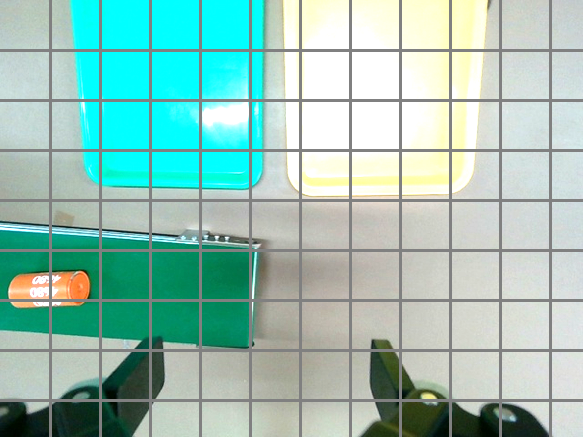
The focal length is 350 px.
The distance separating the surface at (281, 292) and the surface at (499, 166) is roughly 15.1 inches.
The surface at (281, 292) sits 22.1 inches from the camera.
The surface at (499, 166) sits 20.7 inches from the camera.
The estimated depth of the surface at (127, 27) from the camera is 19.2 inches.
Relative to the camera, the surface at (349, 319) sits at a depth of 22.4 inches.
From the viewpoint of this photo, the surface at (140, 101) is 20.0 inches away.
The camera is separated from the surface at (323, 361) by 23.0 inches.
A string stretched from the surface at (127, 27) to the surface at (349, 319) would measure 21.4 inches.
